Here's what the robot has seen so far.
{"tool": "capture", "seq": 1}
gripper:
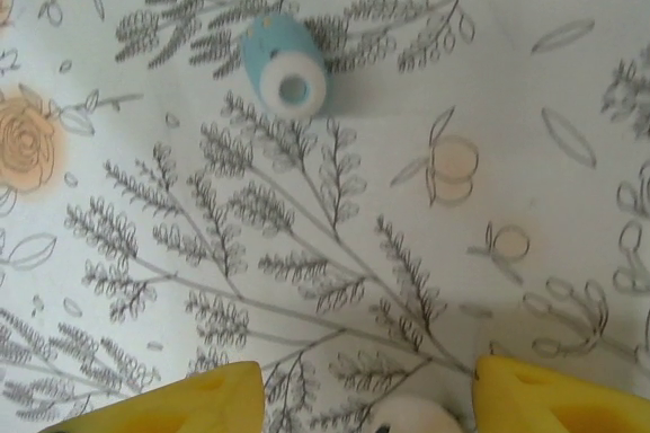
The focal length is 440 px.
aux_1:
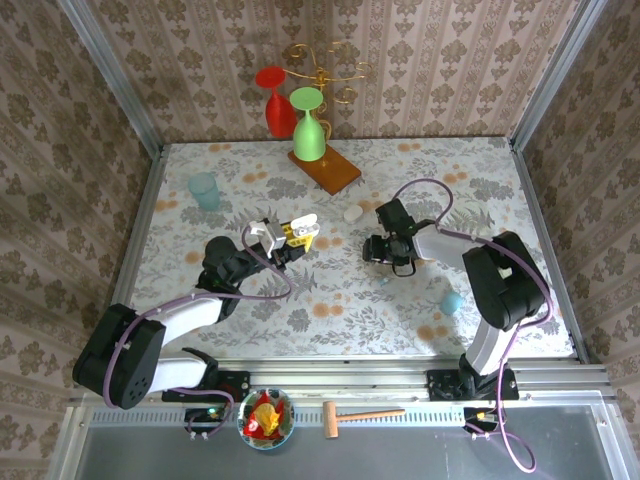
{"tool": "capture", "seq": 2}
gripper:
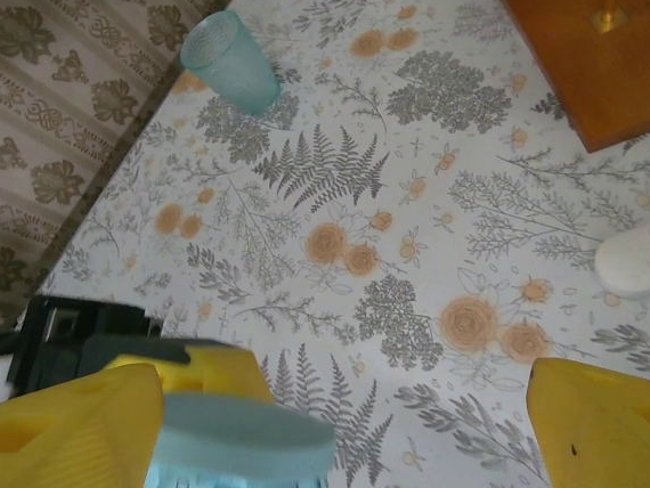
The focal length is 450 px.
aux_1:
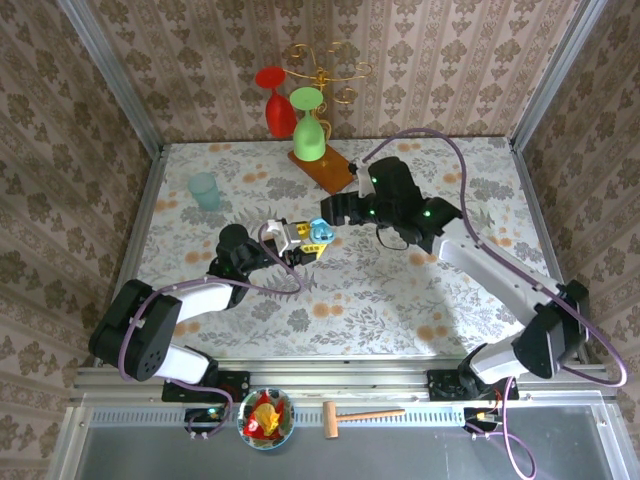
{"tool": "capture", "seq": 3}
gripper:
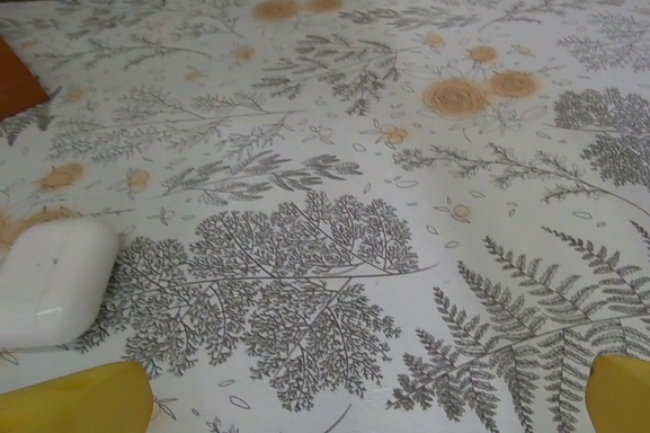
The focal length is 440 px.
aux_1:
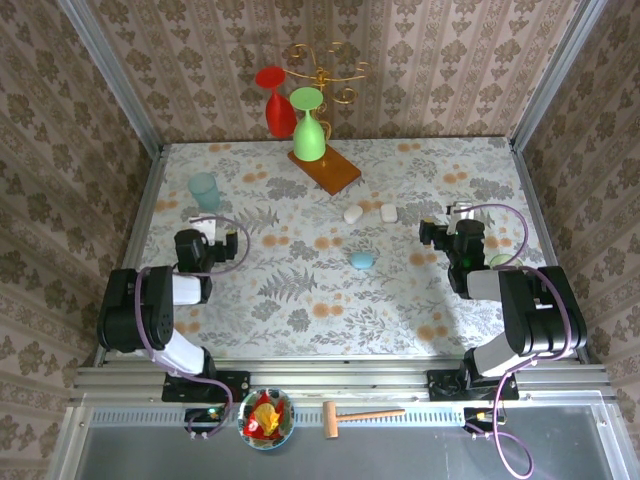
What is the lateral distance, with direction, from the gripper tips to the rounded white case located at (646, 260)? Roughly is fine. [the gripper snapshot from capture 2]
right 19 cm
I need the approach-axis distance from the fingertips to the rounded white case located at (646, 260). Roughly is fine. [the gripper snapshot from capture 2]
17 cm
